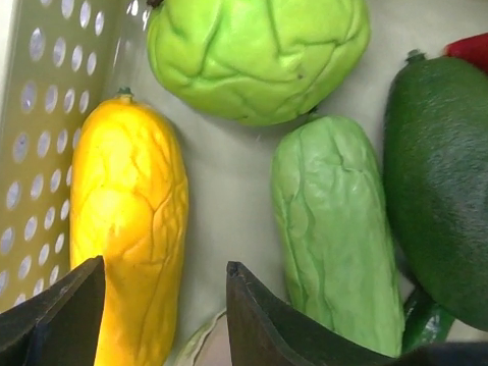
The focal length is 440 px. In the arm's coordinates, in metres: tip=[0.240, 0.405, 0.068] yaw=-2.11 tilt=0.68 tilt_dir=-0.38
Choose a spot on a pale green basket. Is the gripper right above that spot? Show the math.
Pale green basket: at (71, 13)
Spot straight below the gripper: (170, 254)
Offset right in the image ≈ -0.031 m
Offset up in the image ≈ 0.084 m
Image right, in the arm's axes = (cos(yaw), sin(yaw)) = (cos(-2.11), sin(-2.11)) = (-0.513, -0.858)
Image up, in the arm's axes = (-sin(yaw), cos(yaw)) = (0.858, -0.513)
Move = offset right * image right + offset up * image up = -0.031 * (-0.513, -0.858) + 0.084 * (0.858, -0.513) = (0.088, -0.016) m
New position = tip + move = (0.240, 0.405) + (0.088, -0.016) = (0.328, 0.389) m
Length of the move = sqrt(0.088^2 + (-0.016)^2) = 0.089 m
Lined up (within 0.02 m)? 0.089 >= 0.02, so no
